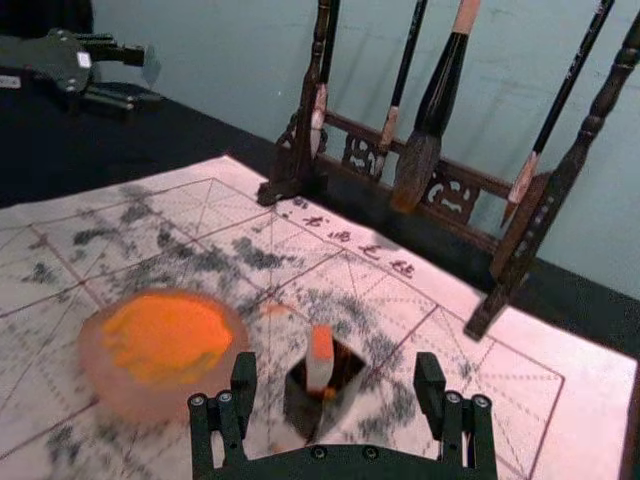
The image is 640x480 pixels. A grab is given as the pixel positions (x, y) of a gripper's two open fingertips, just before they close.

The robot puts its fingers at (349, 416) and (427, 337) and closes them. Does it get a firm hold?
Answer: No

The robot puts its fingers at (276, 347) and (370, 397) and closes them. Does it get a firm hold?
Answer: Yes

